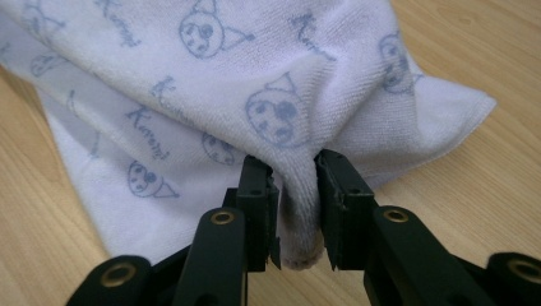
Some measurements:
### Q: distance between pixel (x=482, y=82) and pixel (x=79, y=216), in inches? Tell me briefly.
Straight line: 10.8 inches.

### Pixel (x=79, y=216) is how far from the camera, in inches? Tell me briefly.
It's about 5.7 inches away.

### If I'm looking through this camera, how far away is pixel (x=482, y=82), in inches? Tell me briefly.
Roughly 7.8 inches.

